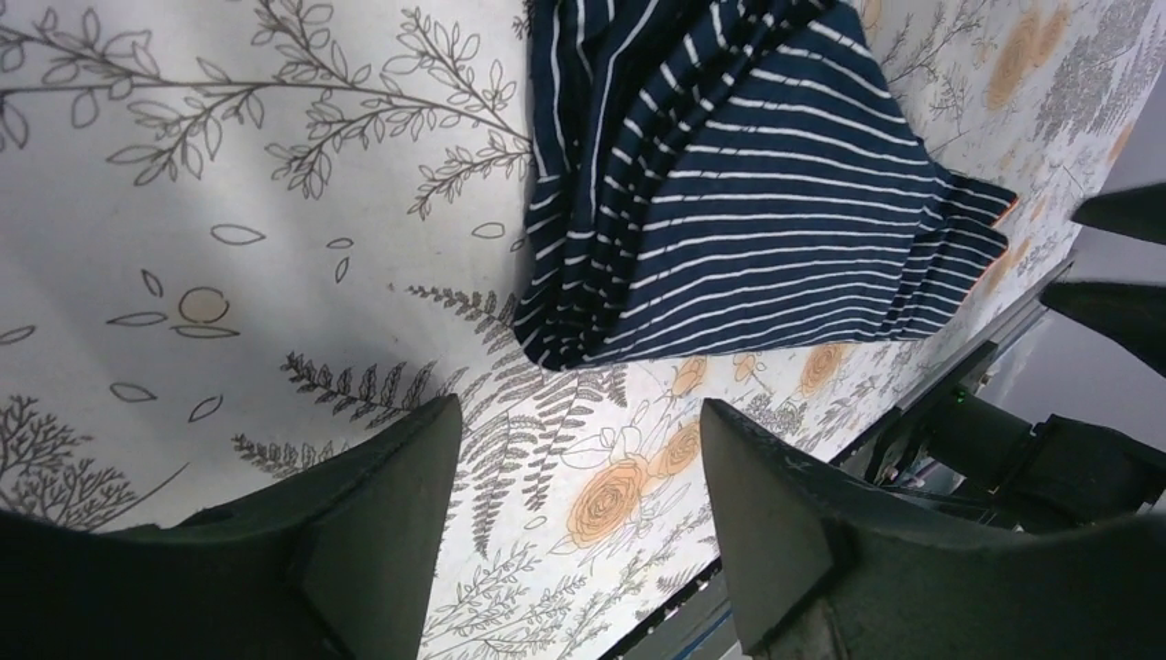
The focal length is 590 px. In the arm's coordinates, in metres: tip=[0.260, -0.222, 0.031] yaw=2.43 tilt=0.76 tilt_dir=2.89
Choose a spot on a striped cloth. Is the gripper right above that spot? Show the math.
Striped cloth: at (751, 220)
Going straight down, the gripper lands at: (525, 370)
Offset right in the picture ~ 0.075 m
Offset up in the picture ~ 0.029 m
Picture right, in the arm's axes = (cos(yaw), sin(yaw)) = (cos(2.43), sin(2.43)) = (-0.757, 0.653)
Picture up, in the arm's axes = (-sin(yaw), cos(yaw)) = (-0.653, -0.757)
Move = offset right * picture right + offset up * picture up = 0.075 * (-0.757, 0.653) + 0.029 * (-0.653, -0.757) = (-0.076, 0.027) m
Target = tip + move = (0.260, -0.222) + (-0.076, 0.027) = (0.184, -0.195) m
Length of the move = sqrt((-0.076)**2 + 0.027**2) = 0.081 m
Lined up (within 0.02 m)? 0.081 >= 0.02, so no
